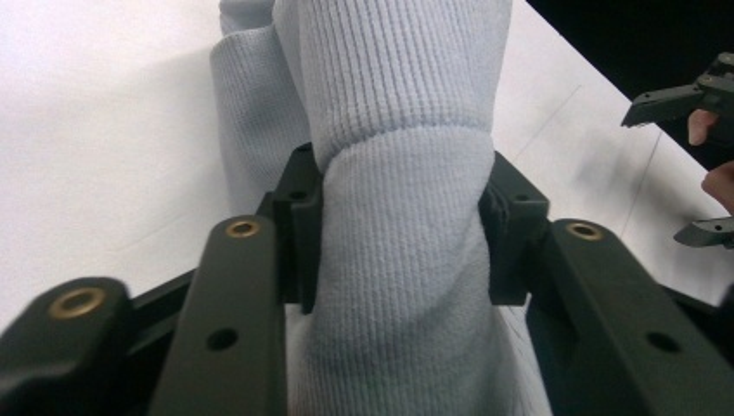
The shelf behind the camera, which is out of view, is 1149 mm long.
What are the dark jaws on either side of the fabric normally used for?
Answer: They are used for gripping and picking up objects.
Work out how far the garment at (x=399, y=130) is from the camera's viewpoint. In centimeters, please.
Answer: 7.5
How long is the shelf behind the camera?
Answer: 1149 mm
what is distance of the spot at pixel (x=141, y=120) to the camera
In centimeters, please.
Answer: 15.3
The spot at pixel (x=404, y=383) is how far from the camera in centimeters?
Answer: 7.5
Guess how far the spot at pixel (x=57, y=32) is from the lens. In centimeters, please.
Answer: 15.5
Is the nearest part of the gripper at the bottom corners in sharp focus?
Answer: No, the nearest parts of the gripper look soft and blurry.
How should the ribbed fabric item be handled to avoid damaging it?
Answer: Grip it gently and lift it slowly so the knit doesn't stretch or snag.
